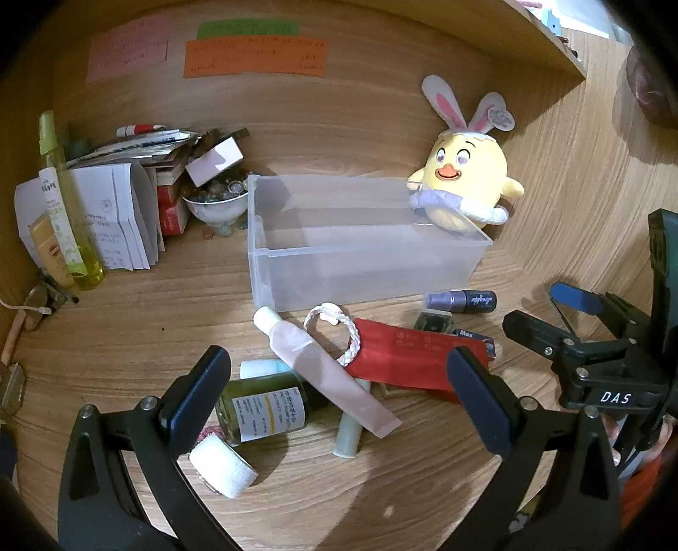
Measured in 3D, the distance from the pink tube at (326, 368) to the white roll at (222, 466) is 9.9 cm.
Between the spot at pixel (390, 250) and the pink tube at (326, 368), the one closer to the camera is the pink tube at (326, 368).
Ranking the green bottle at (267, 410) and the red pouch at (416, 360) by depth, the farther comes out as the red pouch.
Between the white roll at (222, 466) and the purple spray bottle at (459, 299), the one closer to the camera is the white roll.
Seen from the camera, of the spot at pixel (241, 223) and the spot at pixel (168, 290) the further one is the spot at pixel (241, 223).
